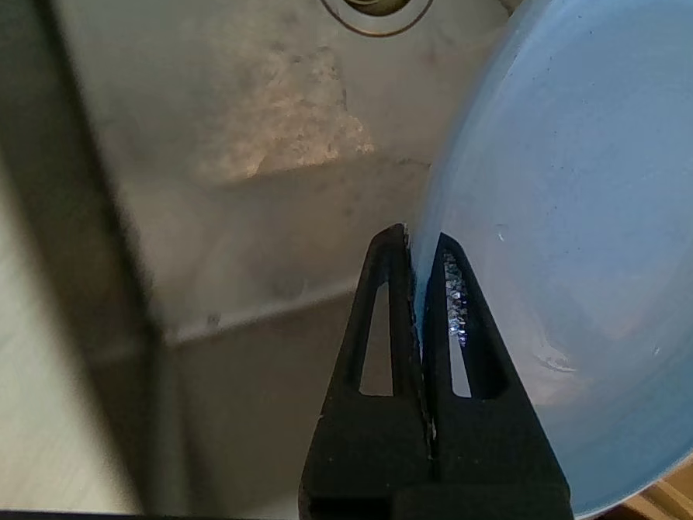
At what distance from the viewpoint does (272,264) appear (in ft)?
1.44

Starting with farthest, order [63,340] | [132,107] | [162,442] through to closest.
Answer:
1. [132,107]
2. [162,442]
3. [63,340]

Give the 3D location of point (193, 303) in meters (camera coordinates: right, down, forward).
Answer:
(-0.126, 0.036, 0.421)

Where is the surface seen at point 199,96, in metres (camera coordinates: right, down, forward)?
(-0.109, -0.122, 0.380)

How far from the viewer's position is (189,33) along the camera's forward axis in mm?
366

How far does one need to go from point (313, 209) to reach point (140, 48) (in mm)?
177

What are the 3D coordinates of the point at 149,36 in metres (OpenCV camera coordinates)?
(-0.137, -0.156, 0.356)

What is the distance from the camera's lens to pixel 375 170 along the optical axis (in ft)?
1.49

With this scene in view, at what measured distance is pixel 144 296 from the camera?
40.5cm

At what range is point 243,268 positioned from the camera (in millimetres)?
430

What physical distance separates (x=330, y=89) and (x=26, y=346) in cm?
31.0

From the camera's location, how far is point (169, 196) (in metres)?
0.39

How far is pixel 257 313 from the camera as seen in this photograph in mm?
443

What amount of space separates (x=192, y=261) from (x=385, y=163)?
7.41 inches

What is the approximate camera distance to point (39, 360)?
0.617ft

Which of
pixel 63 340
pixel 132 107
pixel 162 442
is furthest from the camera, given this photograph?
pixel 132 107

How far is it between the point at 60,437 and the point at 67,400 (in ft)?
0.05

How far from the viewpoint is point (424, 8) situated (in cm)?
43.4

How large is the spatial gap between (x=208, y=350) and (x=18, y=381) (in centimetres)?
22.4

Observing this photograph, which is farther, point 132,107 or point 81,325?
point 132,107

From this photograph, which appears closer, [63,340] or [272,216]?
[63,340]

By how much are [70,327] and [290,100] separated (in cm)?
27.1

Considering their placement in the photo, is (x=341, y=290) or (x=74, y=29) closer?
(x=74, y=29)
